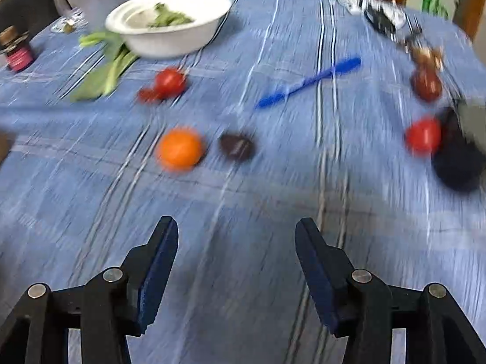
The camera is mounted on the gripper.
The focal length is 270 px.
Q1. Would it be wrong to say the part of the white bowl at (169, 34) is in the left half of the picture?
A1. no

Q2. Does the right half of the photo contain less or more of the white bowl at (169, 34) than the left half?
A2. less

Q3. If the camera pans right, does the red tomato at (423, 136) leave the frame earlier or later than whatever is at the centre right now?
A3. later

Q4. If the loose orange at (180, 150) tows the red tomato at (423, 136) behind it, which way is the pair heading in the image, right or left?
A4. left

